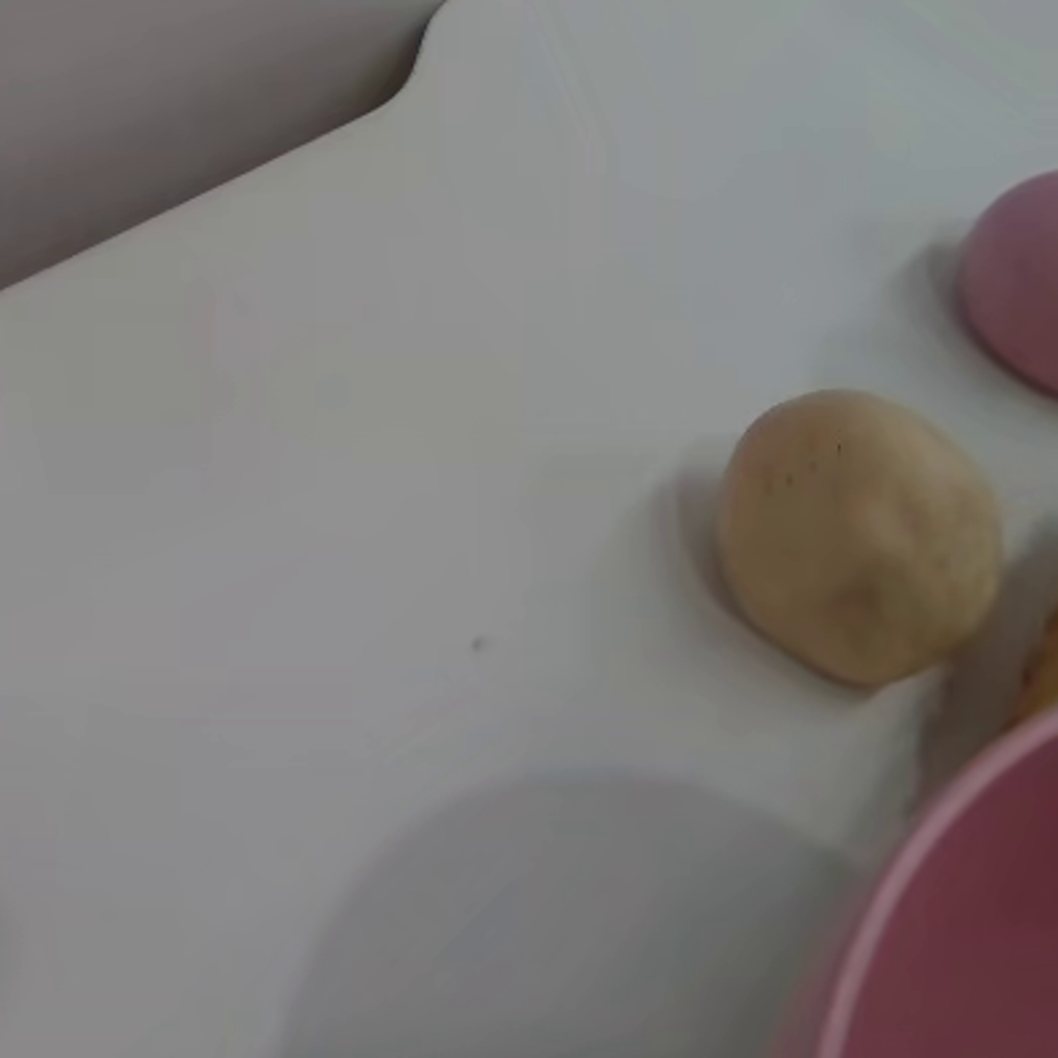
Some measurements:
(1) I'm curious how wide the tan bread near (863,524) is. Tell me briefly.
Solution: About 6.3 cm across.
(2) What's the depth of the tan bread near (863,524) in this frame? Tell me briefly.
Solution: 34.7 cm.
